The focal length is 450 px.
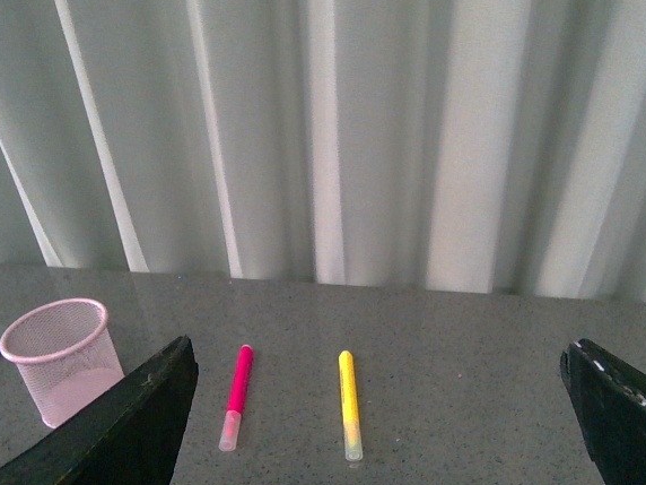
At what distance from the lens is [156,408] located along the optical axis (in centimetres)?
8.2

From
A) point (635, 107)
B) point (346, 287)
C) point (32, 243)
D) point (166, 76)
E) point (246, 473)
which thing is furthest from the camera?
point (32, 243)

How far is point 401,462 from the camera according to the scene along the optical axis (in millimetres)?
396

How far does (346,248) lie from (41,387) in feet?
1.262

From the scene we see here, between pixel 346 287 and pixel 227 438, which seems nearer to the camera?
pixel 227 438

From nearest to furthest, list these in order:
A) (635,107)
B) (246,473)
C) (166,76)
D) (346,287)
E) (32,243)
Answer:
(246,473), (635,107), (166,76), (346,287), (32,243)

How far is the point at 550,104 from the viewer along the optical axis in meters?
0.533

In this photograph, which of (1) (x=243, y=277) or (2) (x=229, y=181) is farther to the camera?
(1) (x=243, y=277)

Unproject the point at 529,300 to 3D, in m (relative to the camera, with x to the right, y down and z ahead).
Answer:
(0.290, 0.081, 0.620)

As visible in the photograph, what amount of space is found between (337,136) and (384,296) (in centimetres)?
23.4

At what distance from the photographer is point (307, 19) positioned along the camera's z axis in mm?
516

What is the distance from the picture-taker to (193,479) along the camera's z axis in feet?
1.277

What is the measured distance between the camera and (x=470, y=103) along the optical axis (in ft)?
1.706

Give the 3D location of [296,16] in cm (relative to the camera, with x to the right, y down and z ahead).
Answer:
(-3.1, -26.7, 53.4)

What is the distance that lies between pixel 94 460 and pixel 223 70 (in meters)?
0.534

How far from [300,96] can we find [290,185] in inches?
4.99

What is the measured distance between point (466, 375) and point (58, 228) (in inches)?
24.79

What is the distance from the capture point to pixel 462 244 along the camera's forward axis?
612mm

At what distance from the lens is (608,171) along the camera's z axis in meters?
0.520

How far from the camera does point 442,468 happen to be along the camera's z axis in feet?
1.277

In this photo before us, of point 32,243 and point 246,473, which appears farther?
point 32,243

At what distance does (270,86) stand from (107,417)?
546 mm

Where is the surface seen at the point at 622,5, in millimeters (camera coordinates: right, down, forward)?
(302, -239, 444)
